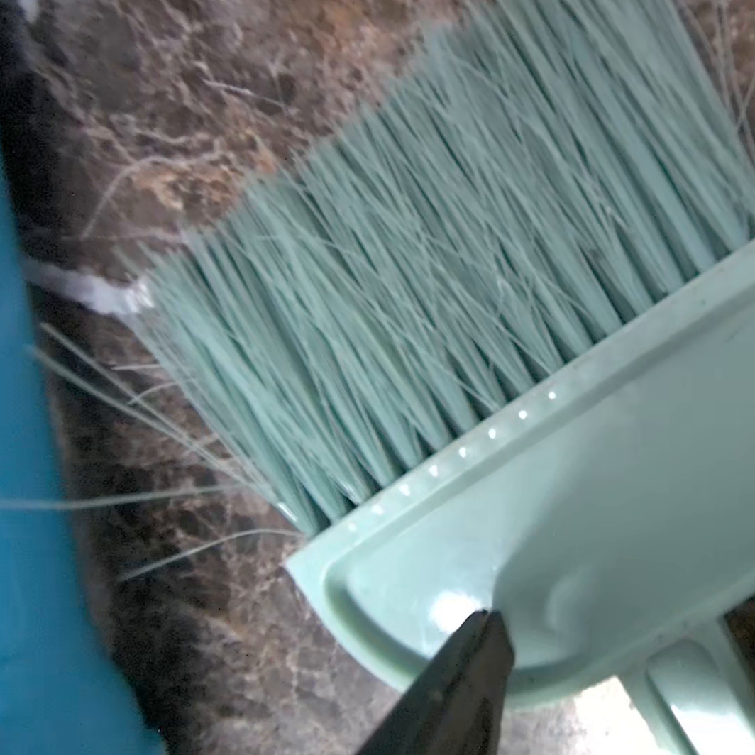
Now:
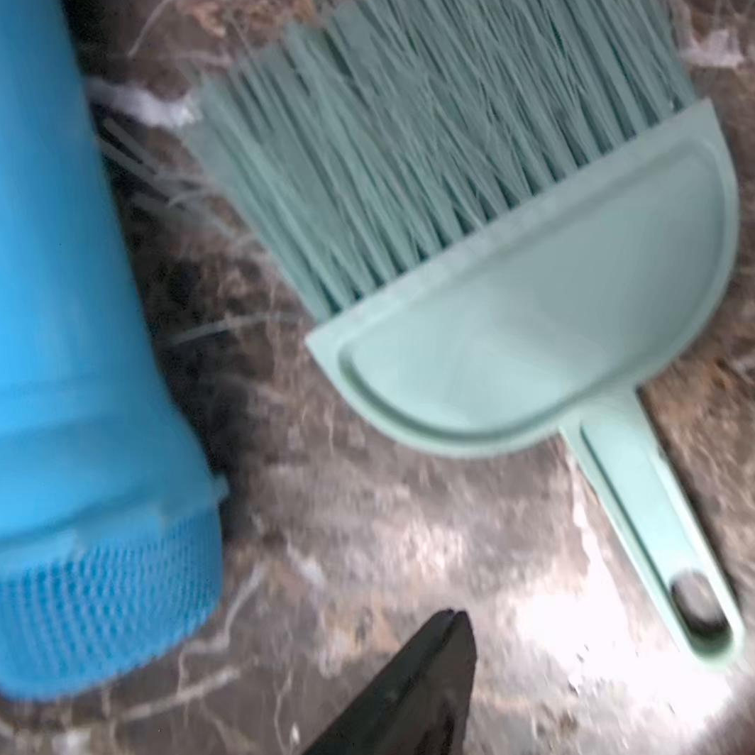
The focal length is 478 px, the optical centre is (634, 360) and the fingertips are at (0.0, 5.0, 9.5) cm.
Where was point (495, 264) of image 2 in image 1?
[518, 457]
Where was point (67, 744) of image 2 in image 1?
out of view
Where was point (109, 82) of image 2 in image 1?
[61, 268]
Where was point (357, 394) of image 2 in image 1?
[347, 630]
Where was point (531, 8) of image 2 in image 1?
[547, 123]
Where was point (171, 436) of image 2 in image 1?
[103, 706]
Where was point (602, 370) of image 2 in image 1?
[671, 594]
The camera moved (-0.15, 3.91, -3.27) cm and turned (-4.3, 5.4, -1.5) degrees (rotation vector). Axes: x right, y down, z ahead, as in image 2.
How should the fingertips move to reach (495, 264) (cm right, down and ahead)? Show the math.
Same point in image 1: (518, 457)
Lens distortion: small
With the camera's turn undone = (518, 457) rotated by (4.3, -5.4, 1.5) degrees = (469, 419)
Disparity in y = 419 − 264 = 155 px
Pixels from centre = 419 − 360 = 59 px
Depth = (focal length × move down − pixels from centre × move ahead) ÷ disparity = (478 × 3.91 − 59 × (-3.27)) ÷ 155 = (1868.98 − (-192.93)) ÷ 155 = 2061.91 ÷ 155 = 13.3 cm
Right of the camera ≈ -3.9 cm
Down from the camera ≈ -2.5 cm
Offset = (right, down, depth) − fingertips = (-3.9, -2.5, 13.3) − (0.0, 5.0, 9.5) = (-3.9, -7.5, 3.8) cm
If I closed now, would that point be between the fingertips? no
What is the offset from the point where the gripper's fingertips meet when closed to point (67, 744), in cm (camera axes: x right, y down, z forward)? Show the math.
Same point in image 1: out of view, so can't triangulate
Depth by eye ≈ 15.3 cm
Right of the camera ≈ -18.2 cm
Down from the camera ≈ 11.6 cm
Offset = (right, down, depth) − fingertips = (-18.2, 11.6, 15.3) − (0.0, 5.0, 9.5) = (-18.2, 6.6, 5.8) cm
If I closed now, would that point be between the fingertips? no
